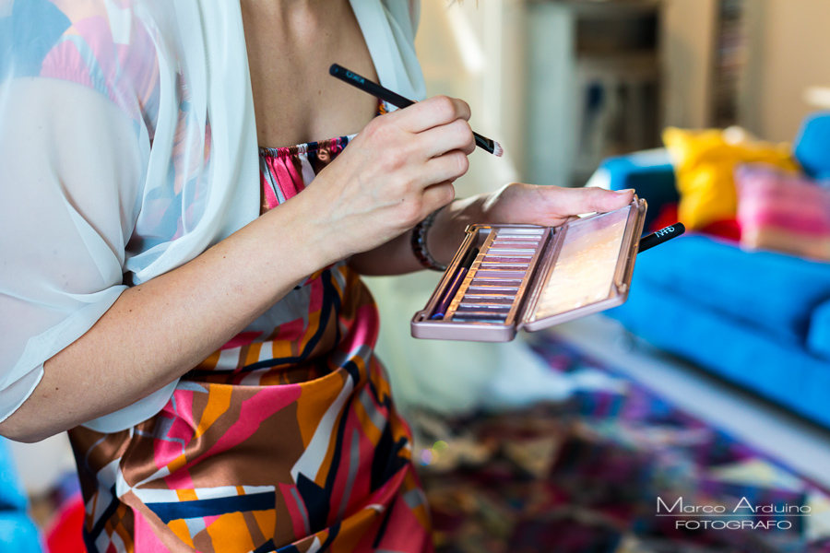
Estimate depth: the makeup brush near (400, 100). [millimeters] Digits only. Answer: 759
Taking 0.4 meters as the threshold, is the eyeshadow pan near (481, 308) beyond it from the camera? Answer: yes
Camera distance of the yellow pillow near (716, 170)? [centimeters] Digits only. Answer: 236
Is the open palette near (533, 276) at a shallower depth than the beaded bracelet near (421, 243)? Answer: yes
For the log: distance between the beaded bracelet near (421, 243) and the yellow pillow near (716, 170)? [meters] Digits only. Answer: 1.62
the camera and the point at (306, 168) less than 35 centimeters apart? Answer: no
